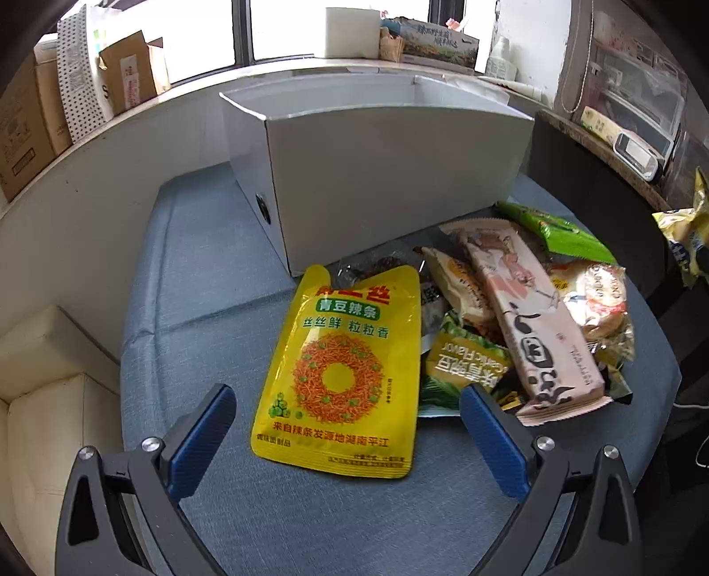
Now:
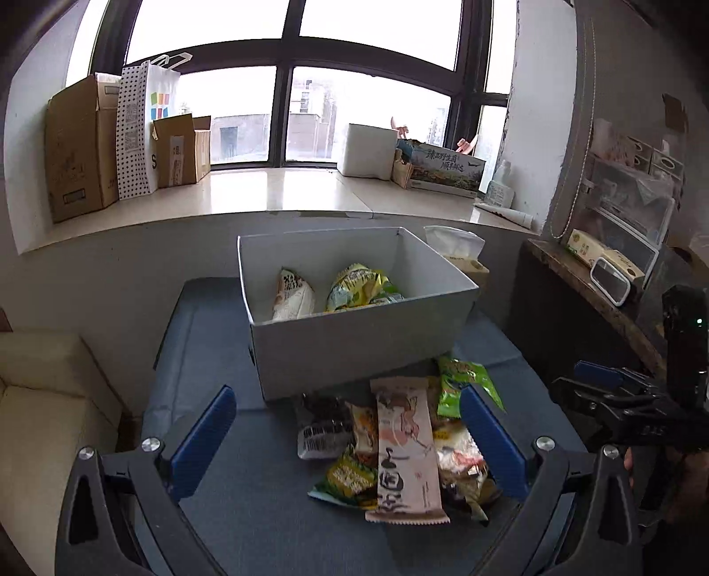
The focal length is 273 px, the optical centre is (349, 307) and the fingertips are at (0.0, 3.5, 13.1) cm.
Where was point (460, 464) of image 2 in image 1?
[602, 314]
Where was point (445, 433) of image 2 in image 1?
[560, 281]
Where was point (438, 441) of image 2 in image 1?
[559, 291]
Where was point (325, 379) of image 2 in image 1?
[373, 236]
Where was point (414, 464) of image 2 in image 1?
[549, 322]
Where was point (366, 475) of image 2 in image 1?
[493, 354]
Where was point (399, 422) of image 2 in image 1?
[506, 268]
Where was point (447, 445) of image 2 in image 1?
[573, 294]
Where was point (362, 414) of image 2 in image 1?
[450, 262]
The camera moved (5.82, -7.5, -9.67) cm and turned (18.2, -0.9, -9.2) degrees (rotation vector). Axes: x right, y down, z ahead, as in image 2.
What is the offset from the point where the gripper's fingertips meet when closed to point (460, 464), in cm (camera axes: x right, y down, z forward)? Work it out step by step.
In image 1: (602, 314)
Lens distortion: too large to triangulate
Depth ≈ 20.2 cm
Right of the camera ≈ 10.0 cm
Down from the camera ≈ 14.2 cm
From the fingertips = (right, down, depth) - fingertips = (10.0, 14.2, 20.2) - (0.0, 3.5, 13.1) = (10.0, 10.7, 7.1) cm
Would the fingertips close on that exact spot? no
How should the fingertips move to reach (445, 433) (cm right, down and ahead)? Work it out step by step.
In image 1: (560, 281)
Lens distortion: too large to triangulate
Depth ≈ 24.8 cm
Right of the camera ≈ 9.9 cm
Down from the camera ≈ 13.1 cm
From the fingertips = (right, down, depth) - fingertips = (9.9, 13.1, 24.8) - (0.0, 3.5, 13.1) = (9.9, 9.6, 11.7) cm
Would the fingertips close on that exact spot? no
